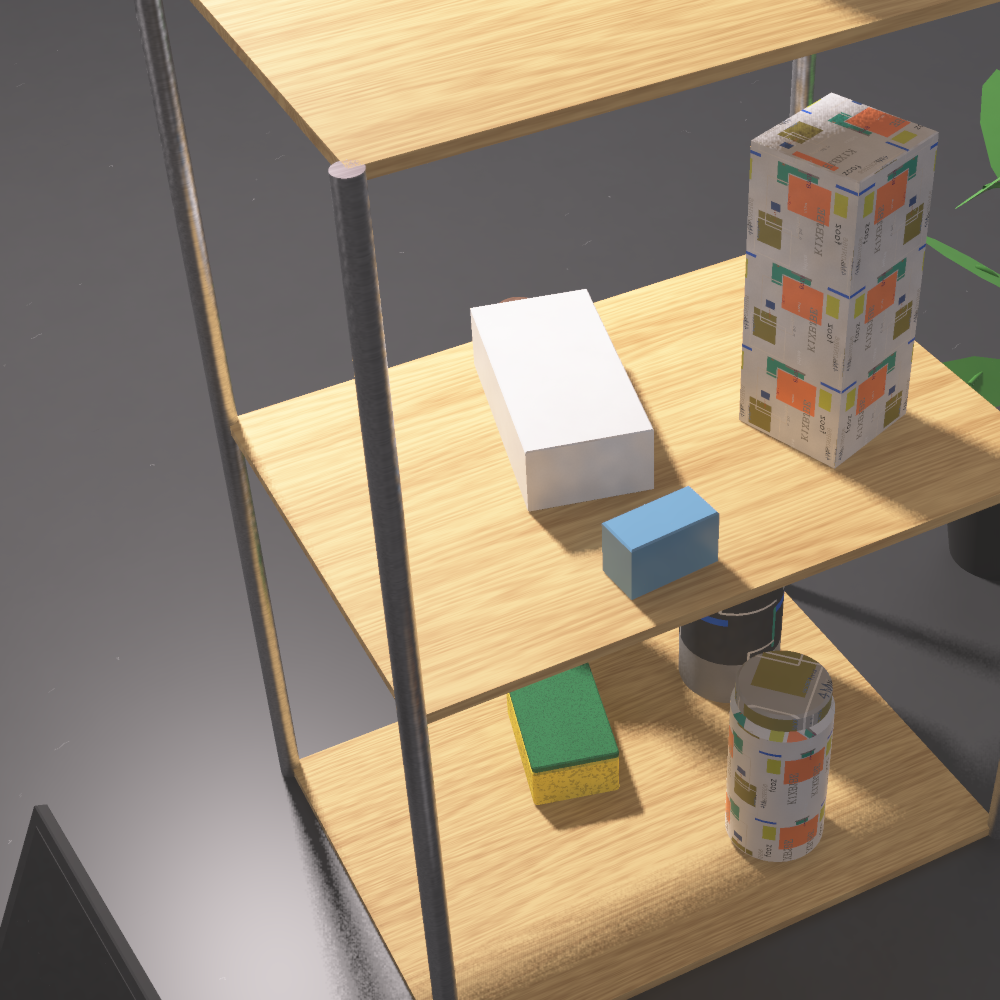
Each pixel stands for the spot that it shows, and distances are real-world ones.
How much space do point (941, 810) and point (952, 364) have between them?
1.021 ft

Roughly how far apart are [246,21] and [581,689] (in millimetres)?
626

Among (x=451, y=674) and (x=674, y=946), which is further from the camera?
(x=674, y=946)

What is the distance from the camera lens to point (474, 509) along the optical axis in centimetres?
104.0

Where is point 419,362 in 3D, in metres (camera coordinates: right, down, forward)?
(-0.052, -0.088, 1.155)

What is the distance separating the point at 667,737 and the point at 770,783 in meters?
0.158

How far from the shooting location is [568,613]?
3.179ft

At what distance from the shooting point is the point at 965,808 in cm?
125.6

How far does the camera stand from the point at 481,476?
3.486 ft

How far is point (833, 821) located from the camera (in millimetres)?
1253

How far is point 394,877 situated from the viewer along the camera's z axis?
1235 millimetres

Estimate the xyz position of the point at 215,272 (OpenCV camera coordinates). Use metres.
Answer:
(-0.293, -0.234, 1.855)

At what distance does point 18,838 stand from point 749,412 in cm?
61.2

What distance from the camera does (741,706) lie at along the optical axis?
115.4 cm

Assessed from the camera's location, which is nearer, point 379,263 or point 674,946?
point 674,946

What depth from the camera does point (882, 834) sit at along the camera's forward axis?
124.2 cm

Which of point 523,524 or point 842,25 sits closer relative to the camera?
point 842,25
